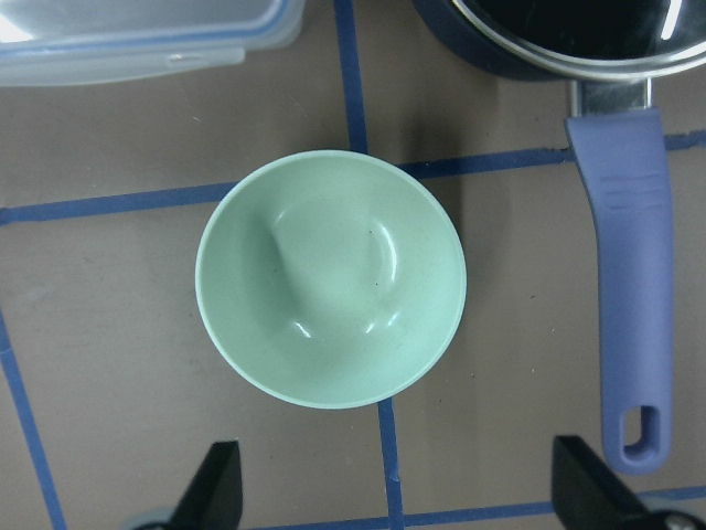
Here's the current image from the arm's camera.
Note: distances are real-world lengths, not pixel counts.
(1) What's the straight distance from the spot at x=400, y=254 over to the spot at x=531, y=214? A rough figure will do. Don't use digits.
Solution: Eighty millimetres
(2) What's the straight distance from the spot at x=180, y=446 over to the spot at x=665, y=286? A rough figure will do. Don't use digits.
Solution: Two hundred ninety-eight millimetres
(3) What's the straight distance from the spot at x=260, y=406 over to the spot at x=164, y=320? A rough figure will do. Don't use digits.
Solution: Eighty-two millimetres
(4) Is it the spot at x=164, y=320 or the spot at x=665, y=286 that's closer to the camera?
Solution: The spot at x=665, y=286
(5) What depth does the camera see the spot at x=260, y=406 at? A rough figure will do. Don't use digits.
Solution: Three hundred thirty-three millimetres
(6) Can you tell how far the spot at x=400, y=254 is from the camera? A rough figure will do. Don't use digits.
Solution: Two hundred ninety-five millimetres
